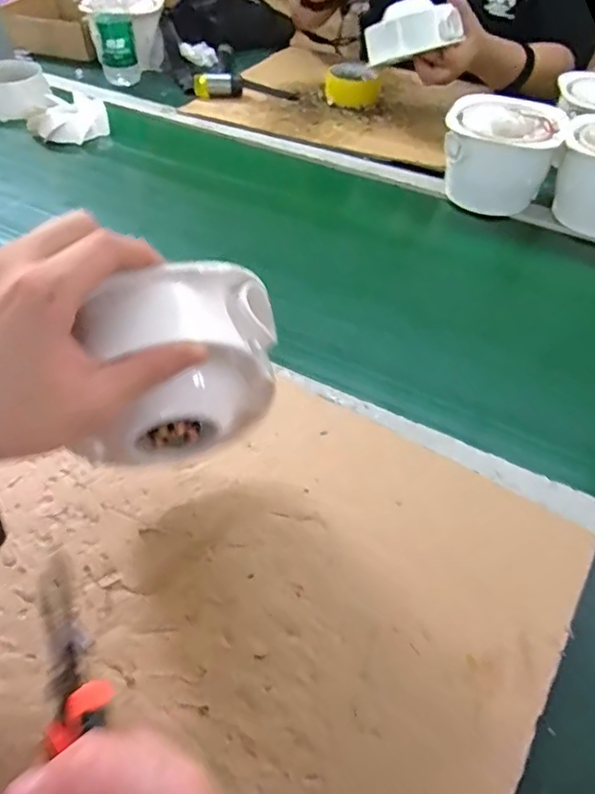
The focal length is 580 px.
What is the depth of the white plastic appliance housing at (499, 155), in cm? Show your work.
Edges: (444, 138), (565, 138)
Physical size ≈ 15.4 cm
Apparent size = 565 - 444 = 121 px
Distance from the camera = focal length · physical size / apparent size = 580 · 15.4 / 121 = 73.8 cm
